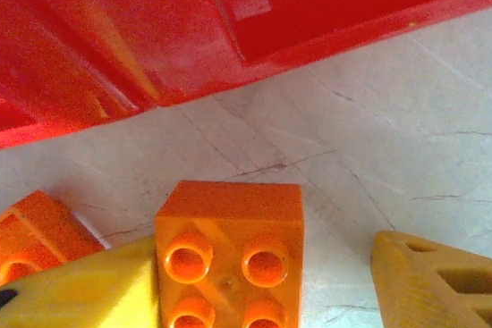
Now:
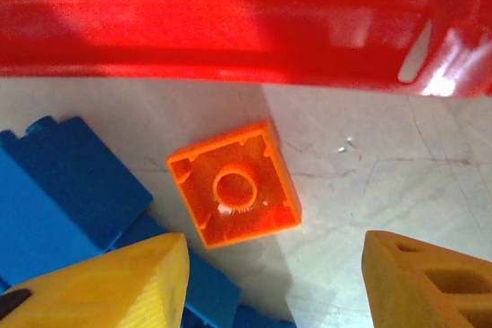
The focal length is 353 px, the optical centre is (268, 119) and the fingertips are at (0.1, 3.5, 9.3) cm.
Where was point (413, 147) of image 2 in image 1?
[217, 167]
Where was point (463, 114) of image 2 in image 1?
[252, 114]
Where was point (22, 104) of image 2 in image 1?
out of view
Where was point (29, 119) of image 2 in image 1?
out of view
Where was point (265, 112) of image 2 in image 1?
[47, 179]
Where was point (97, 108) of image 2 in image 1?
out of view
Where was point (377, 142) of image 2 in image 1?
[176, 174]
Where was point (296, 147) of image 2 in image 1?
[98, 206]
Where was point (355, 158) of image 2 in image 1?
[162, 199]
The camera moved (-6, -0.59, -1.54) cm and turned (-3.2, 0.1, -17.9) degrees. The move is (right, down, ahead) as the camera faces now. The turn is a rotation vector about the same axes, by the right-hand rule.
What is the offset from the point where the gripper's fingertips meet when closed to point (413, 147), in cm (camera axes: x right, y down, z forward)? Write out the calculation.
Same point in image 1: (217, 167)
Lens distortion: small
Without the rotation = (217, 167) rotated by (3.2, -0.1, 17.9) degrees = (207, 129)
Disparity in x = 207 − 413 = -206 px
Pixels from centre = 207 − 268 = -61 px
Depth = (focal length × move right − pixels from centre × move ahead) / disparity = (353 × (-6) − (-61) × (-1.54)) / (-206) = (-2118 − 93.94) / (-206) = -2211.94 / (-206) = 10.7 cm
Right of the camera = (x − centre x) × depth / focal length = (413 − 268) × 10.7 / 353 = 4.4 cm
Down from the camera = (y − centre y) × depth / focal length = (147 − 119) × 10.7 / 353 = 0.8 cm
From the fingertips = (right, down, depth) − fingertips = (4.4, 0.8, 10.7) − (0.1, 3.5, 9.3) = (4.3, -2.7, 1.4) cm
Between the fingers? no
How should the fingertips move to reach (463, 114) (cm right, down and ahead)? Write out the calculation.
Same point in image 1: (252, 114)
Lens distortion: small
Without the rotation = (252, 114) rotated by (3.2, -0.1, 17.9) degrees = (257, 90)
Disparity in x = 257 − 463 = -206 px
Pixels from centre = 257 − 268 = -11 px
Depth = (focal length × move right − pixels from centre × move ahead) / disparity = (353 × (-6) − (-11) × (-1.54)) / (-206) = (-2118 − 16.94) / (-206) = -2134.94 / (-206) = 10.4 cm
Right of the camera = (x − centre x) × depth / focal length = (463 − 268) × 10.4 / 353 = 5.7 cm
Down from the camera = (y − centre y) × depth / focal length = (114 − 119) × 10.4 / 353 = -0.1 cm
From the fingertips = (right, down, depth) − fingertips = (5.7, -0.1, 10.4) − (0.1, 3.5, 9.3) = (5.6, -3.6, 1.1) cm
Between the fingers? no
